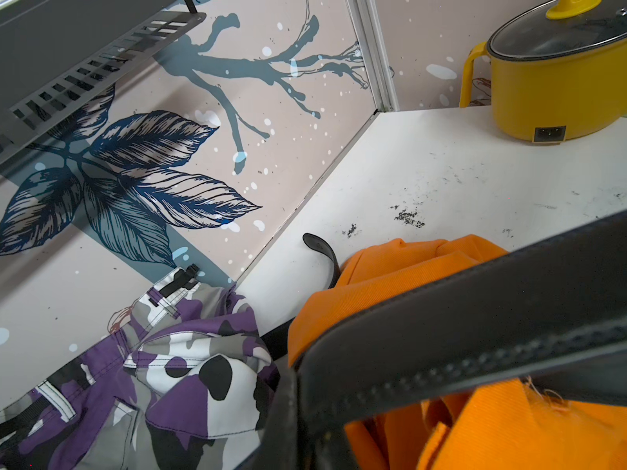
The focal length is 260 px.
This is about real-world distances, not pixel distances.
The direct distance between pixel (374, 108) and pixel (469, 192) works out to forty centimetres.
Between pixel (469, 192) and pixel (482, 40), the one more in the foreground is pixel (469, 192).
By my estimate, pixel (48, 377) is thirty-three centimetres from the camera.
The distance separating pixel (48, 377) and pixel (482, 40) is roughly eighty-four centimetres.
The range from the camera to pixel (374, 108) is seventy-one centimetres.
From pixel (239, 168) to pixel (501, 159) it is forty-three centimetres.
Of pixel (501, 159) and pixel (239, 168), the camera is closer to pixel (501, 159).
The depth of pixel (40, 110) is nineteen centimetres.
